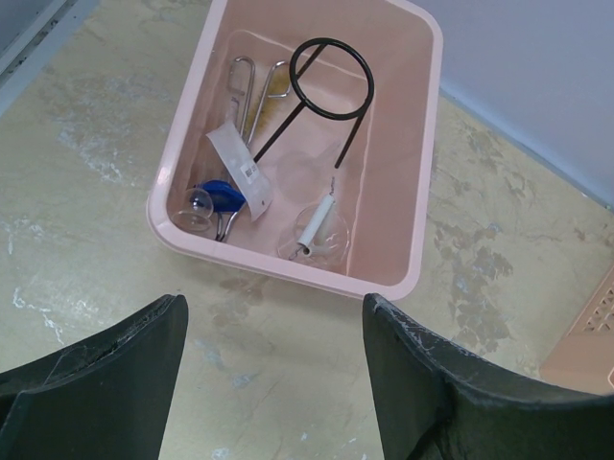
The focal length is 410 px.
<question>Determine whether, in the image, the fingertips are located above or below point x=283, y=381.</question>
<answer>above</answer>
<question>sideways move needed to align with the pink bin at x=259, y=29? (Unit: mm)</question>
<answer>left: 30</answer>
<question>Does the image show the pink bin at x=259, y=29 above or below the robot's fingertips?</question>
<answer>above</answer>
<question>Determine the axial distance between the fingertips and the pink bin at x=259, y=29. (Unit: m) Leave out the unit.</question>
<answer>0.381</answer>
